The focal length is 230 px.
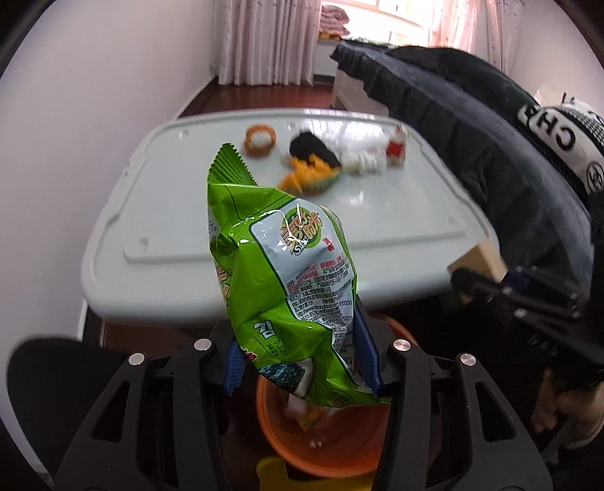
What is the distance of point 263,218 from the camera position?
8.3 centimetres

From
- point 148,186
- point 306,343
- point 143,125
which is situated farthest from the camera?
point 143,125

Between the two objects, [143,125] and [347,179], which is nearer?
[347,179]

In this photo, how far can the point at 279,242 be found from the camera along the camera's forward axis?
8.1 cm

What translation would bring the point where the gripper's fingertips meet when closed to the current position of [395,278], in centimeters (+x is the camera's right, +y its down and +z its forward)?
(10.7, 0.3, 12.2)

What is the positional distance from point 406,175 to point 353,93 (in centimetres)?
96.9

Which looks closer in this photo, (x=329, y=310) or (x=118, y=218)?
(x=329, y=310)

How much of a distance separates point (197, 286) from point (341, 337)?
0.183 m

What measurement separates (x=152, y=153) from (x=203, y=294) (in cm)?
33.1

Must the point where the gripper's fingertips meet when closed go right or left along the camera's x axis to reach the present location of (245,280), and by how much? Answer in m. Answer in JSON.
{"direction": "left", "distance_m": 0.020}

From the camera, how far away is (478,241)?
1.006 feet

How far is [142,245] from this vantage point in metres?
0.241

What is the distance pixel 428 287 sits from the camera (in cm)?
25.1

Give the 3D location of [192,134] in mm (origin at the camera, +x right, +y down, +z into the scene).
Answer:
(-230, -229, 401)

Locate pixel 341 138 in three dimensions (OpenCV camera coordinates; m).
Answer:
(0.077, -0.217, 0.432)

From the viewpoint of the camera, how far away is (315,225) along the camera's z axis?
90mm

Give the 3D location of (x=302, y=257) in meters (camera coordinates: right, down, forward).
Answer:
(0.000, 0.004, 0.083)

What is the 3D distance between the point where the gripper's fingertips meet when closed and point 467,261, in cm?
11.9

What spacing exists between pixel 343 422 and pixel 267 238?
0.486 m

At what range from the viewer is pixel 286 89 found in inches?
64.26

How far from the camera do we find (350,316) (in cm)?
9.4

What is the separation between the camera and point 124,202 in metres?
0.277

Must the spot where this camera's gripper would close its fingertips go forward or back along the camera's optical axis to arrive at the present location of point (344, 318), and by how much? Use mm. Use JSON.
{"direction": "back", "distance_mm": 38}

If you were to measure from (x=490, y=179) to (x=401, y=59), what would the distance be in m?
0.672

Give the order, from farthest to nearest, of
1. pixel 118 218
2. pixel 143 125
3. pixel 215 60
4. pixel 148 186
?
1. pixel 215 60
2. pixel 143 125
3. pixel 148 186
4. pixel 118 218

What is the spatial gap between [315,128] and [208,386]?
48.4 centimetres
